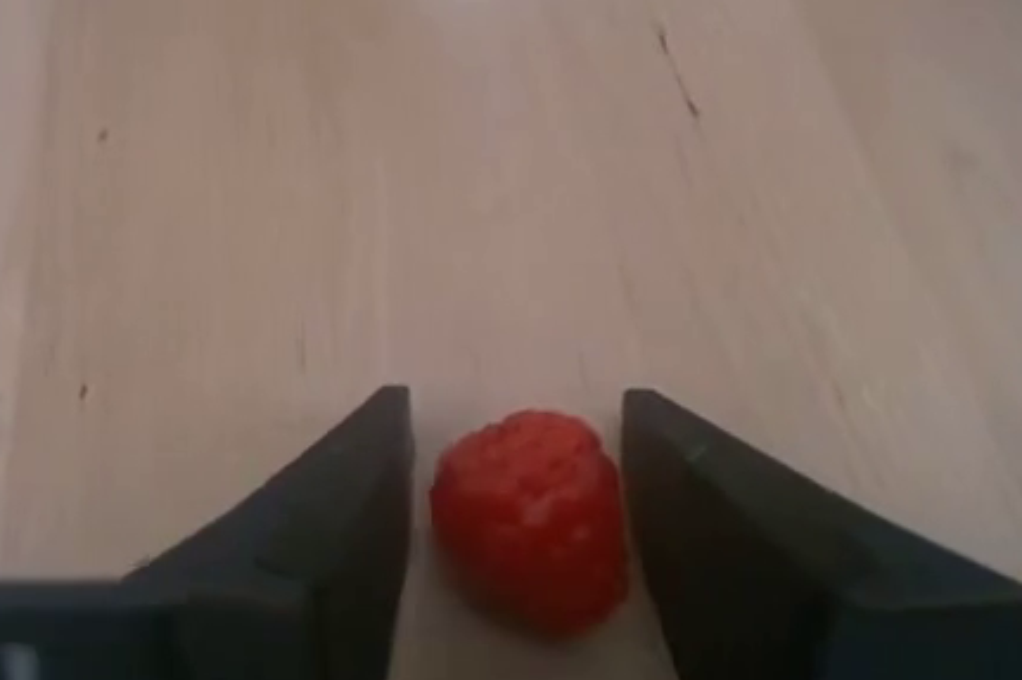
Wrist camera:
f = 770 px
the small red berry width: 2.4 centimeters
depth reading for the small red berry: 9.0 centimeters
